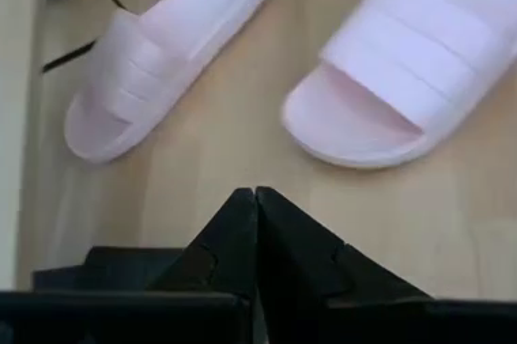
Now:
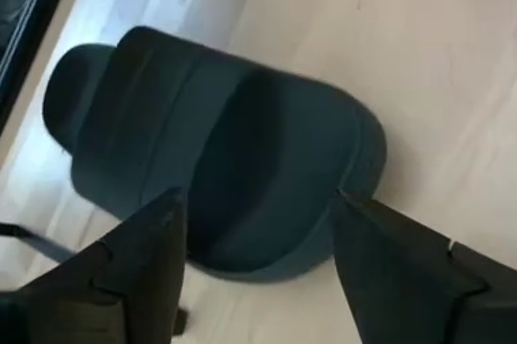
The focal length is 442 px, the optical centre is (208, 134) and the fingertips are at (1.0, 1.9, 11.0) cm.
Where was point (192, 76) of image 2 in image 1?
[147, 271]
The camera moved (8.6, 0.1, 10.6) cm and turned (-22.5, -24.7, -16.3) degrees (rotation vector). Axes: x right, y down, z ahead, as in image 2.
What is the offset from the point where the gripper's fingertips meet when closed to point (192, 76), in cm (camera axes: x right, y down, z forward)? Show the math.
Match in image 1: (147, 271)
Lens distortion: small
Corrected for the turn = (147, 271) rotated by (22.5, 24.7, 16.3) degrees = (329, 99)
Shift in x = 329 - 192 = 137 px
Pixels from centre = 329 - 208 = 121 px
Depth = (focal length * move right - pixels from centre * move ahead) / shift = (442 * 8.6 - 121 * 10.6) / 137 = (3801.2 - 1282.6) / 137 = 2518.6 / 137 = 18.4 cm
Right of the camera = (x - centre x) * depth / focal length = (192 - 208) * 18.4 / 442 = -0.7 cm
Down from the camera = (y - centre y) * depth / focal length = (76 - 134) * 18.4 / 442 = -2.4 cm
Offset = (right, down, depth) - fingertips = (-0.7, -2.4, 18.4) - (1.0, 1.9, 11.0) = (-1.7, -4.3, 7.4) cm
Between the fingers? no
